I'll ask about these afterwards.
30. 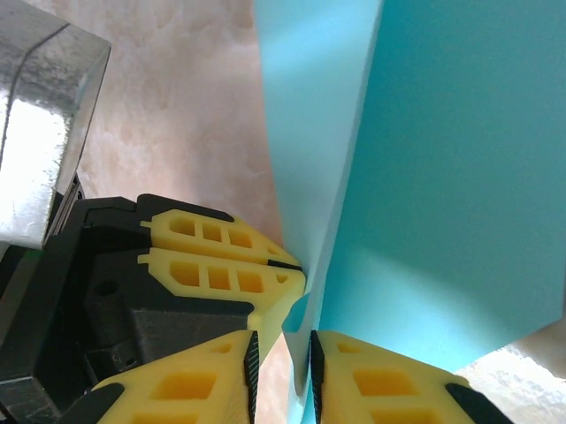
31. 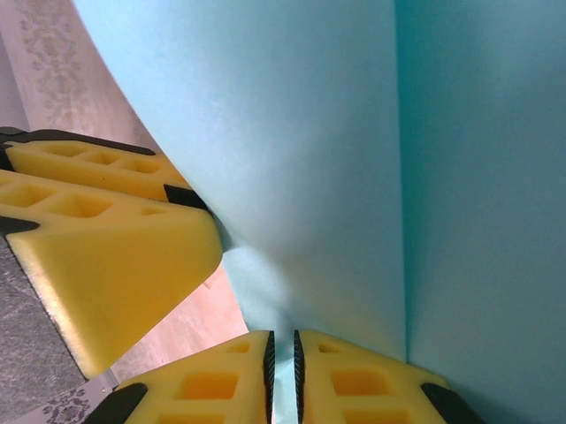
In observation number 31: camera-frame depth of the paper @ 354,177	6 centimeters.
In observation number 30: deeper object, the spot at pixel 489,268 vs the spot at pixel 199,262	The spot at pixel 199,262.
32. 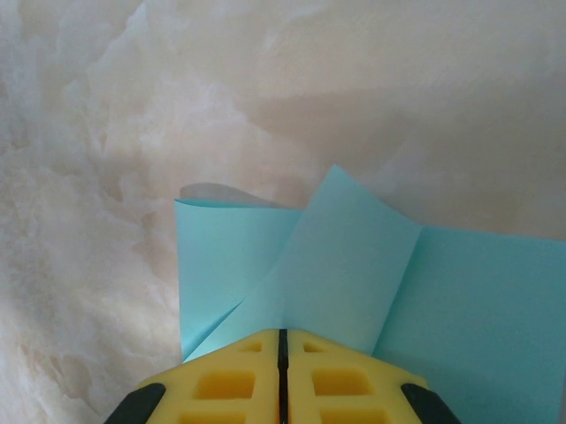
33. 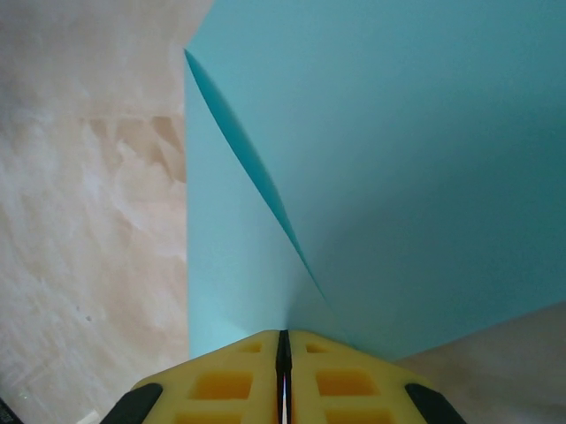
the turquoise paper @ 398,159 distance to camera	7 centimeters.
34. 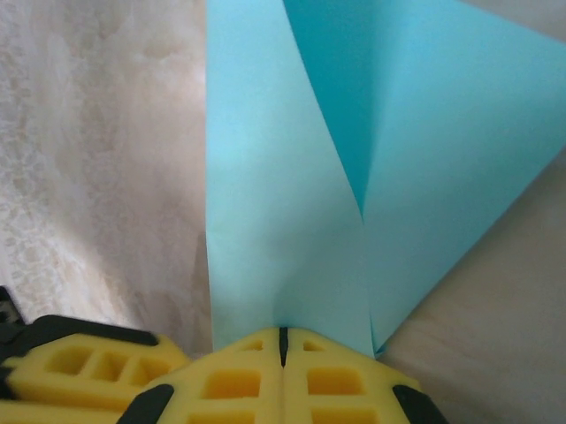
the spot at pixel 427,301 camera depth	7 centimeters.
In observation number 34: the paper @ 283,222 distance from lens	8 centimeters.
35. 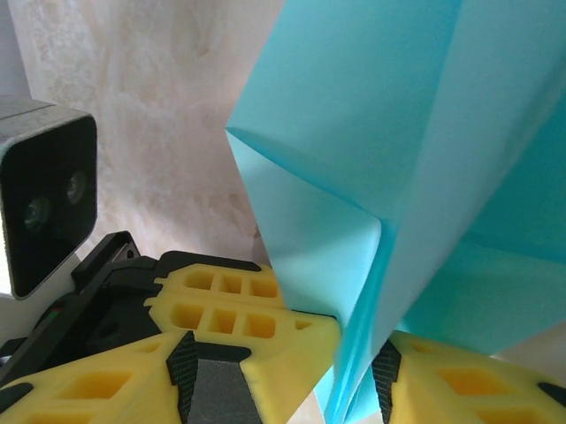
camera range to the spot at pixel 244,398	10 centimeters.
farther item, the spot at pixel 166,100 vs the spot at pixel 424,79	The spot at pixel 166,100.
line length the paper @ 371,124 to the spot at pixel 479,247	4 centimeters.
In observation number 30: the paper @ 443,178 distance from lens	10 centimeters.
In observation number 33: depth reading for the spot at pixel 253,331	11 centimeters.
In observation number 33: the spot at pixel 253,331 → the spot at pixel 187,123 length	7 centimeters.
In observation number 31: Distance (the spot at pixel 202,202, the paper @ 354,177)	4 centimeters.
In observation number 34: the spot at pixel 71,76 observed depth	16 centimeters.
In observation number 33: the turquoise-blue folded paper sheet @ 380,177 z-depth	8 centimeters.
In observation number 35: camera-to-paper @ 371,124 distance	9 centimeters.
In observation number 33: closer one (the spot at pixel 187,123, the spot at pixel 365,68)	The spot at pixel 365,68.
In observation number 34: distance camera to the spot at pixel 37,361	10 centimeters.
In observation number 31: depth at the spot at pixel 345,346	8 centimeters.
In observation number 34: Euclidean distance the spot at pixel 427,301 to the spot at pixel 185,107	9 centimeters.
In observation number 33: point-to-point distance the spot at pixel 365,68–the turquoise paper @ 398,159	2 centimeters.
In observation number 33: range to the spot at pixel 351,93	8 centimeters.
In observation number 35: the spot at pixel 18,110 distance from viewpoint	9 centimeters.
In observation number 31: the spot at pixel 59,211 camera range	7 centimeters.
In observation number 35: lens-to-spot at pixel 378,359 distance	9 centimeters.
